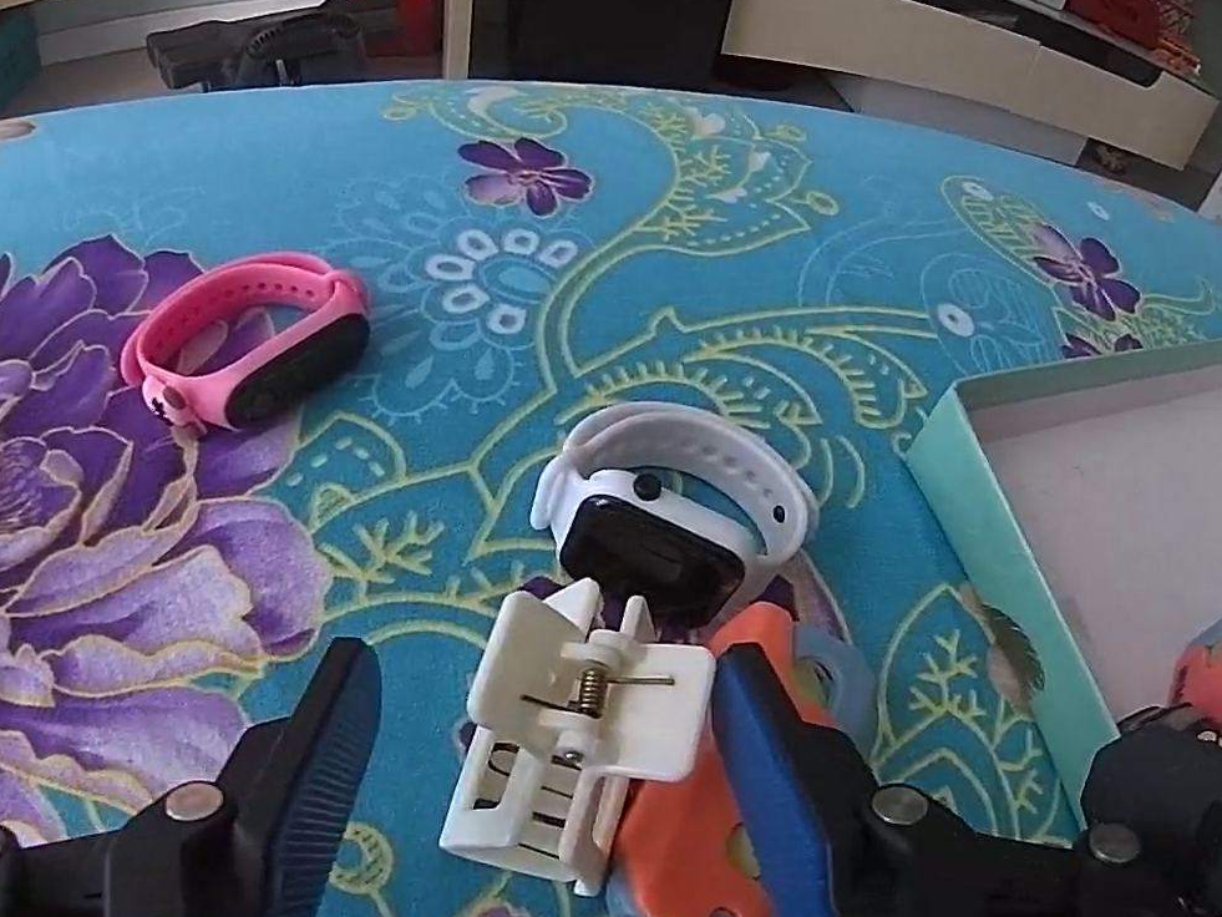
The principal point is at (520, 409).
**Tell me the coordinates of the white smartwatch in the camera's frame of reference, where the axes are x right, y down, z forward, in inches.**
(0.7, 0.6, 5.8)

